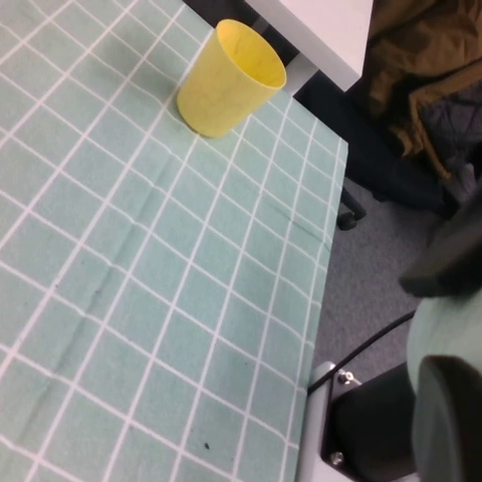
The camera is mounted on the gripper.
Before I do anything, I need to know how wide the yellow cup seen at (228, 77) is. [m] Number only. 0.067
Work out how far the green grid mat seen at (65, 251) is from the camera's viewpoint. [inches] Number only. 15.8
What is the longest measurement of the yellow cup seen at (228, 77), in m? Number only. 0.102
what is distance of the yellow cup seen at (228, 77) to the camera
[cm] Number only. 50.8
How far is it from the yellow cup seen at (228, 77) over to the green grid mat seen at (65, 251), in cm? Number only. 20.7
